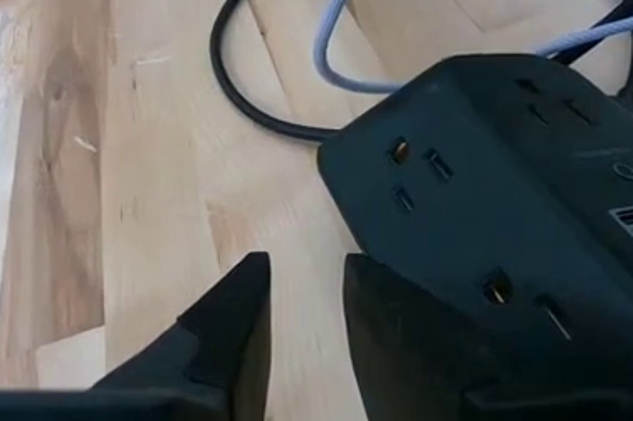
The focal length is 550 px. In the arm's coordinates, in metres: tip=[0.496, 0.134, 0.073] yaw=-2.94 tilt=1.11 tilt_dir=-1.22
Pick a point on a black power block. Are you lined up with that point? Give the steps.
Black power block: at (501, 181)
Going straight down, the gripper lands at: (361, 403)
Offset right in the image ≈ 0.043 m
Offset up in the image ≈ 0.022 m
Image right, in the arm's axes = (cos(yaw), sin(yaw)) = (cos(-2.94), sin(-2.94)) = (-0.980, -0.200)
Image up, in the arm's axes = (-sin(yaw), cos(yaw)) = (0.200, -0.980)
Move = offset right × image right + offset up × image up = 0.043 × (-0.980, -0.200) + 0.022 × (0.200, -0.980) = (-0.038, -0.030) m
Target = tip + move = (0.496, 0.134) + (-0.038, -0.030) = (0.458, 0.104) m
Length of the move = √((-0.038)² + (-0.030)²) = 0.048 m
Lined up (within 0.02 m)? 0.048 ≥ 0.02, so no
